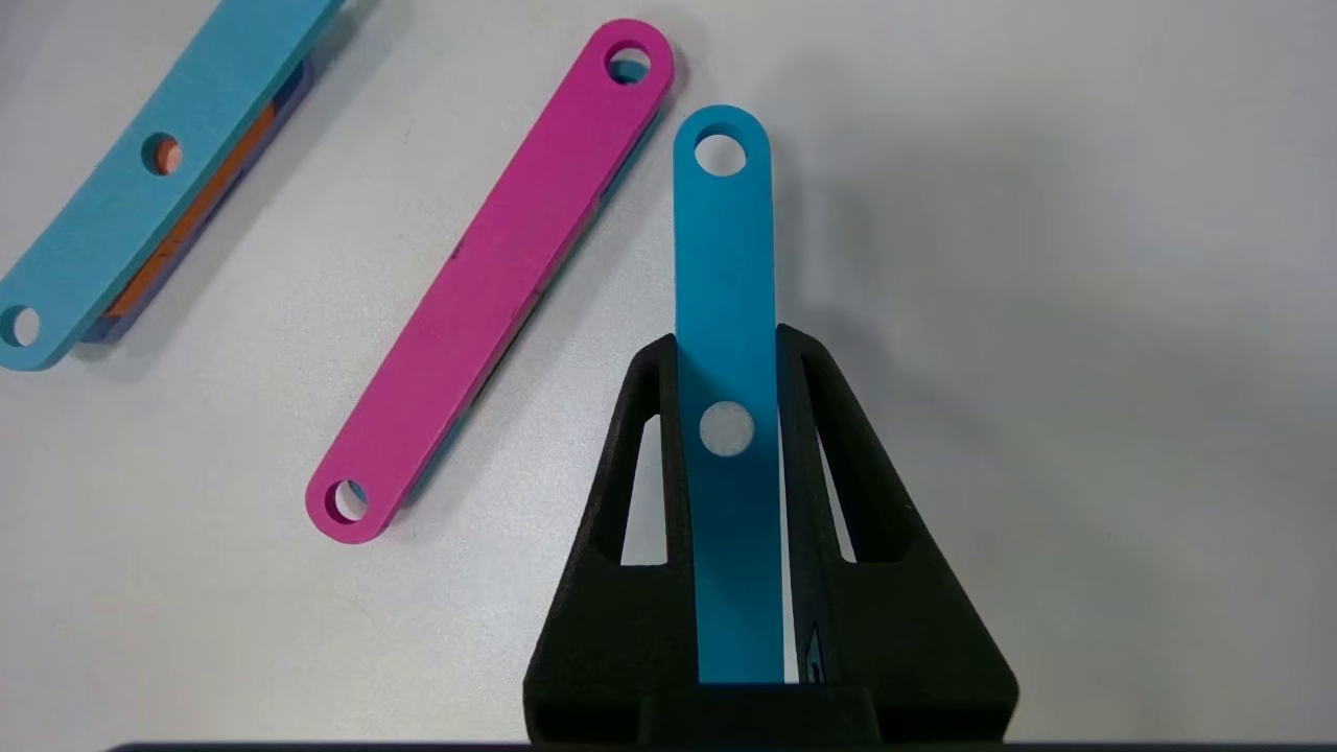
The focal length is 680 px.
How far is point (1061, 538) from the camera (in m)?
0.15
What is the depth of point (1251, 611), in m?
0.14
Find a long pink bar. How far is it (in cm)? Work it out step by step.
Pixel: (540, 205)
Edge pixels: (450, 256), (530, 307)
Size in the image = sqrt((530 - 450)^2 + (307 - 256)^2) = 95 px
Physical size ≈ 2.0 cm
Depth = focal length * physical size / size in the image = 680 * 2.0 / 95 = 14.3 cm
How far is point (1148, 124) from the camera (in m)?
0.14
